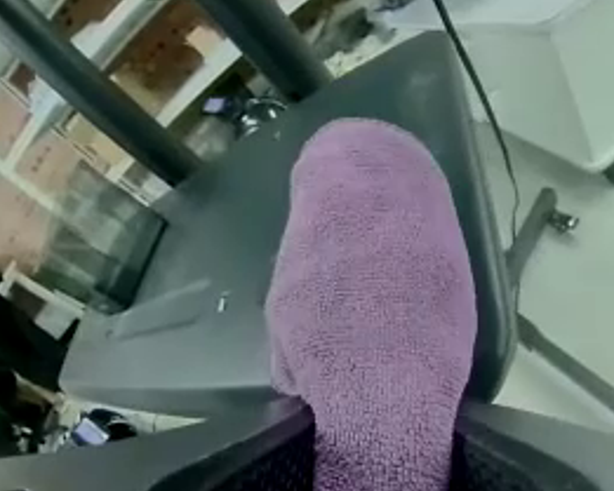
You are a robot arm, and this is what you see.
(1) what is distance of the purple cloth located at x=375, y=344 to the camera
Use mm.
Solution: 83
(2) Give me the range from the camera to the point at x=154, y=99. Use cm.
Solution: 157.1
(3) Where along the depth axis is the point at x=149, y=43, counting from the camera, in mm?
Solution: 1823
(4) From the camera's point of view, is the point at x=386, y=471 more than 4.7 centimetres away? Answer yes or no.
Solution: Yes
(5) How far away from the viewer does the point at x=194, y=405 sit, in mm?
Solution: 186
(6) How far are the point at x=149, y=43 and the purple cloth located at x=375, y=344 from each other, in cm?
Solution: 228.4
